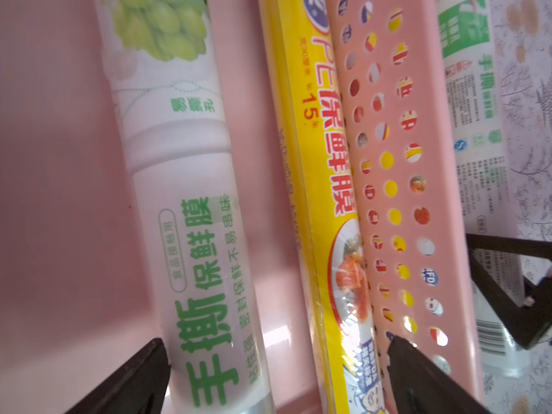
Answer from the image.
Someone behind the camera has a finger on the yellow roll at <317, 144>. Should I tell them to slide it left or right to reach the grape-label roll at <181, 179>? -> left
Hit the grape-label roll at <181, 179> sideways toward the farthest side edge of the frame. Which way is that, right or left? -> right
